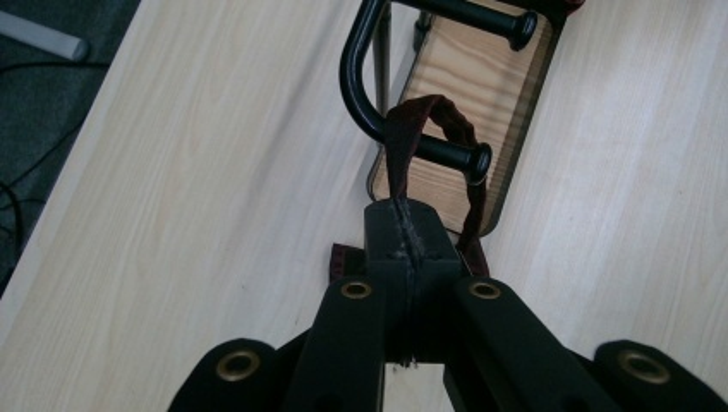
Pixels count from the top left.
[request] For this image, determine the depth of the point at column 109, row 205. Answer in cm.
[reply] 33
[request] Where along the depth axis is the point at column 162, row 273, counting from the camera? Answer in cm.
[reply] 32
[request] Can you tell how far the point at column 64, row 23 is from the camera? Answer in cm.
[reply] 124
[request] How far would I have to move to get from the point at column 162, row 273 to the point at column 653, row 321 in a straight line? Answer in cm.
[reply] 39
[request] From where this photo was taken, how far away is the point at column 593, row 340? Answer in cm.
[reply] 28
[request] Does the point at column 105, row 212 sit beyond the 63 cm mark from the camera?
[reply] Nope.
